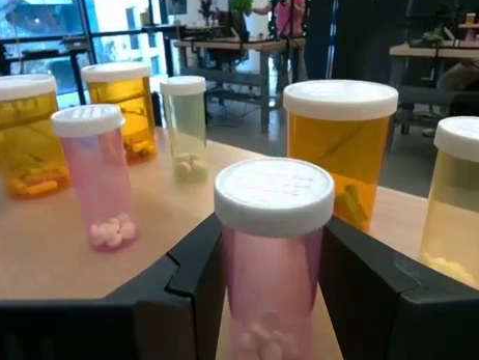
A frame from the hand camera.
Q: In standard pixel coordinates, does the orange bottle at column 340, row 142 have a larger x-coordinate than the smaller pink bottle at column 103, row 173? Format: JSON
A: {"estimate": "yes"}
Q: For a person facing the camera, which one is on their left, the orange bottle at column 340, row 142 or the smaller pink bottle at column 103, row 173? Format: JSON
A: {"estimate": "the orange bottle"}
